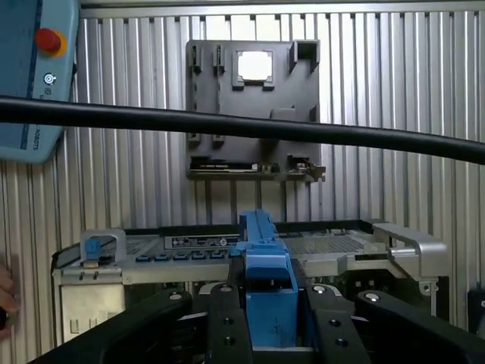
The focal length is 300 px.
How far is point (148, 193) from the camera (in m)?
0.471
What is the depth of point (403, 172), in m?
0.480
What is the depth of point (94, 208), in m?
0.471
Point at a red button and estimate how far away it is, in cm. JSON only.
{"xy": [48, 41], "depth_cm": 40.4}
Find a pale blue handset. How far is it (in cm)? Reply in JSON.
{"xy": [34, 71], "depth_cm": 42.9}
